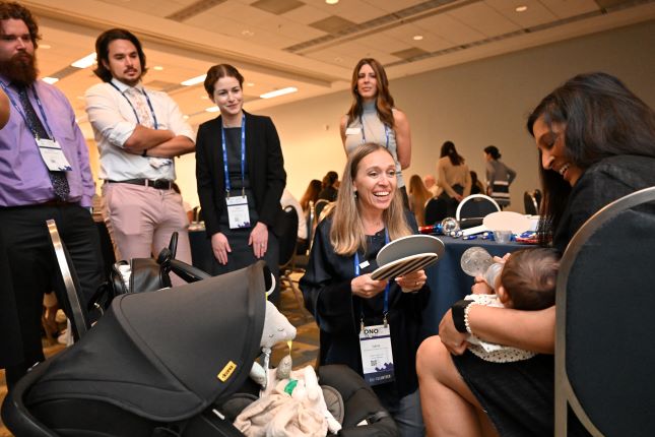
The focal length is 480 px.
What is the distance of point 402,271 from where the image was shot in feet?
4.61

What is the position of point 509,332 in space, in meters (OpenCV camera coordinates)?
(0.40, 0.25, 1.06)

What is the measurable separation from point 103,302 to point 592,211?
1567 millimetres

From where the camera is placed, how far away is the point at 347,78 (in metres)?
11.0

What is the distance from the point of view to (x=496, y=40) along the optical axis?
875cm

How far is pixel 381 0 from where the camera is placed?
663 cm

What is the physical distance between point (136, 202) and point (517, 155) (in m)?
9.07

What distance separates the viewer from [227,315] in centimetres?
85

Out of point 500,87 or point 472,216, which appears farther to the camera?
point 500,87

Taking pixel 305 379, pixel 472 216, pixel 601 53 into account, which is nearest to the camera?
pixel 305 379

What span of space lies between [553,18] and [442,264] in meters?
7.24

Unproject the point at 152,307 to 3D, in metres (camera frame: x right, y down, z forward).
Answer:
(-0.32, 0.16, 0.86)

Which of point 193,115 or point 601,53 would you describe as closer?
point 601,53

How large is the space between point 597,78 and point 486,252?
983mm

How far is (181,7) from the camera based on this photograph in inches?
257

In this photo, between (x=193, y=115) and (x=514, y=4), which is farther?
(x=193, y=115)

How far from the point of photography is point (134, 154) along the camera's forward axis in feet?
7.23

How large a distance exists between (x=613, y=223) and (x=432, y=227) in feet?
6.45

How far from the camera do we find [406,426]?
1841 millimetres

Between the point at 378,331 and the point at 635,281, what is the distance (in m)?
1.03

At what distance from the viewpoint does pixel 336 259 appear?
6.03ft

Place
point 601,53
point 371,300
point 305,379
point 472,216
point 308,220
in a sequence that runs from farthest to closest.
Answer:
point 601,53 → point 308,220 → point 472,216 → point 371,300 → point 305,379

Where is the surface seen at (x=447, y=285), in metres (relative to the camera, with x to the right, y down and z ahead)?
(0.55, 0.31, 2.21)
